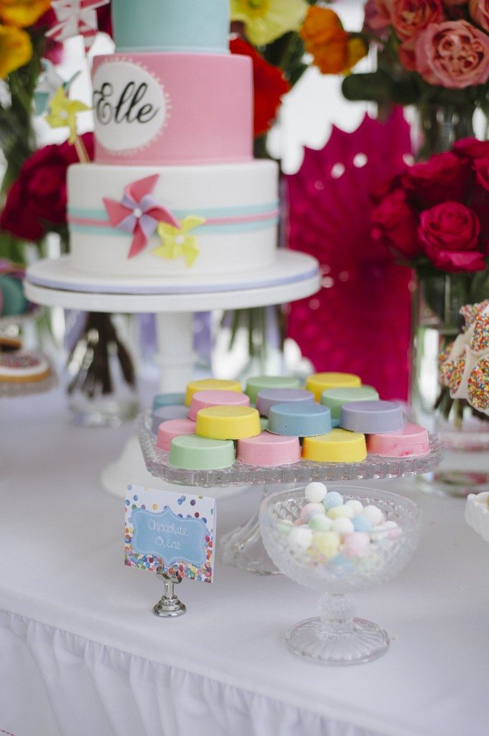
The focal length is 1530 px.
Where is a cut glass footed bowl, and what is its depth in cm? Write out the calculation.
Location: (339, 573)
Endpoints: (333, 663), (346, 486)
Span in pixels = √((346 - 333)² + (663 - 486)²) = 177 px
Real span ≈ 13.1 cm
Distance from the camera = focal length × real span / span in pixels = 1530 × 13.1 / 177 = 113.2 cm
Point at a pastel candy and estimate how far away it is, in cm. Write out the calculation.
Location: (400, 442)
Endpoints: (367, 446), (429, 439)
Span in pixels = √((429 - 367)² + (446 - 439)²) = 62 px
Real span ≈ 5.0 cm
Distance from the camera = focal length × real span / span in pixels = 1530 × 5.0 / 62 = 123.4 cm
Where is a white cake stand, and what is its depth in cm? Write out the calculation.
Location: (170, 320)
Endpoints: (37, 303), (315, 264)
Span in pixels = √((315 - 37)² + (303 - 264)²) = 281 px
Real span ≈ 25.9 cm
Distance from the camera = focal length × real span / span in pixels = 1530 × 25.9 / 281 = 141.0 cm
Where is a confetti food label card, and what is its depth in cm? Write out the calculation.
Location: (170, 532)
Endpoints: (126, 499), (213, 563)
Span in pixels = √((213 - 126)² + (563 - 499)²) = 108 px
Real span ≈ 8.3 cm
Distance from the camera = focal length × real span / span in pixels = 1530 × 8.3 / 108 = 117.6 cm
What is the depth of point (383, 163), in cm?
165.2
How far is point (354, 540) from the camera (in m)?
1.09
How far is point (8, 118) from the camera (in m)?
1.75
